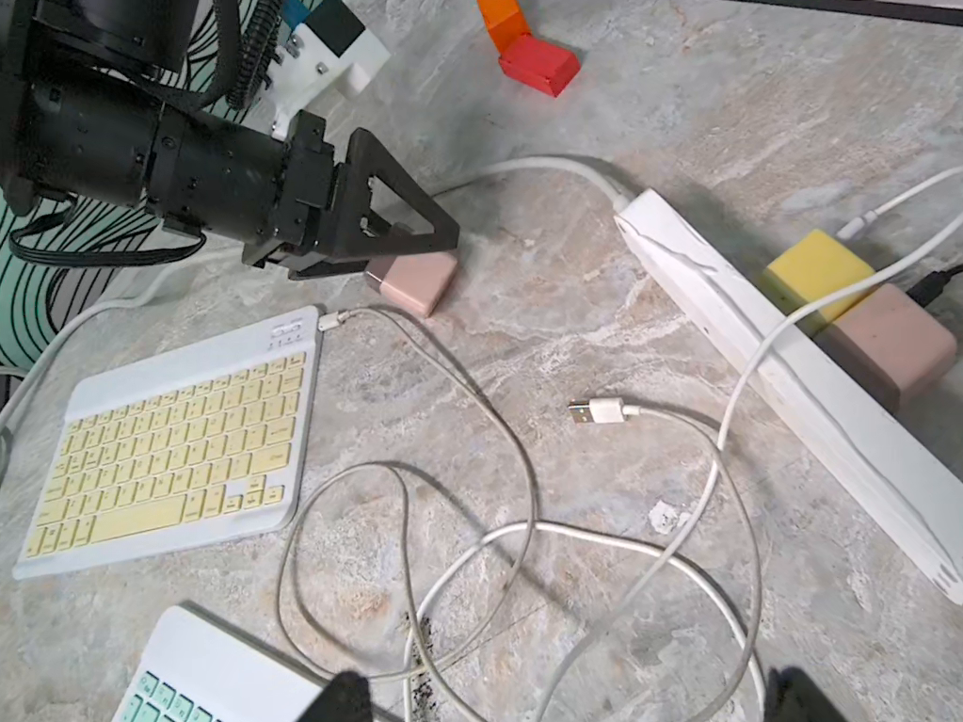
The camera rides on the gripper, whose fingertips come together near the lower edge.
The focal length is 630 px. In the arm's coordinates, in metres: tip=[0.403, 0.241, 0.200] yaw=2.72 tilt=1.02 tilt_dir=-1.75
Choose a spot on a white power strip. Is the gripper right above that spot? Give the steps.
White power strip: pixel (948, 531)
Going straight down, the gripper lands at: (739, 717)
Offset right in the picture: about 0.083 m
Offset up in the picture: about 0.052 m
Picture right, in the arm's axes = (cos(yaw), sin(yaw)) = (cos(2.72), sin(2.72)) = (-0.912, 0.409)
Picture up, in the arm's axes = (-sin(yaw), cos(yaw)) = (-0.409, -0.912)
Move = offset right * picture right + offset up * picture up = 0.083 * (-0.912, 0.409) + 0.052 * (-0.409, -0.912) = (-0.097, -0.013) m
Goal = tip + move = (0.403, 0.241) + (-0.097, -0.013) = (0.306, 0.228) m
Distance to move = sqrt((-0.097)^2 + (-0.013)^2) = 0.098 m
Lined up (within 0.02 m)? 0.098 >= 0.02, so no
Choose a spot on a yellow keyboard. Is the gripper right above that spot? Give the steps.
Yellow keyboard: pixel (183, 460)
Going straight down, the gripper lands at: (739, 717)
Offset right in the picture: about -0.360 m
Offset up in the picture: about 0.145 m
Picture right, in the arm's axes = (cos(yaw), sin(yaw)) = (cos(2.72), sin(2.72)) = (-0.912, 0.409)
Picture up, in the arm's axes = (-sin(yaw), cos(yaw)) = (-0.409, -0.912)
Move = offset right * picture right + offset up * picture up = -0.360 * (-0.912, 0.409) + 0.145 * (-0.409, -0.912) = (0.269, -0.279) m
Goal = tip + move = (0.403, 0.241) + (0.269, -0.279) = (0.672, -0.038) m
Distance to move = sqrt(0.269^2 + (-0.279)^2) = 0.388 m
Lined up (within 0.02 m)? 0.388 >= 0.02, so no
